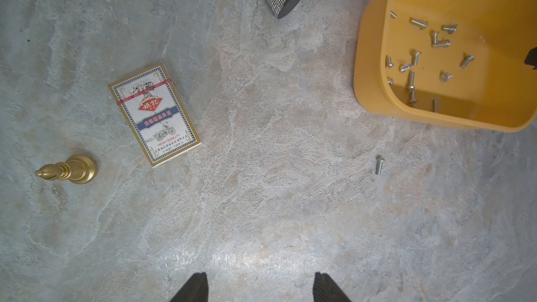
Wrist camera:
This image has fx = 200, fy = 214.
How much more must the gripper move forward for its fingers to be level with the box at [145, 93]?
148 mm
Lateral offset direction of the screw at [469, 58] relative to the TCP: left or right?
Right
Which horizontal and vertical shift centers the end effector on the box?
Left: 121 mm / up: 58 mm
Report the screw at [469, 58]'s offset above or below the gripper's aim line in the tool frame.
Up: 89 mm
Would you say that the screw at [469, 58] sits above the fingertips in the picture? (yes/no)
Yes
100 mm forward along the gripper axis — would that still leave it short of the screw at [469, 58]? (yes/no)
Yes
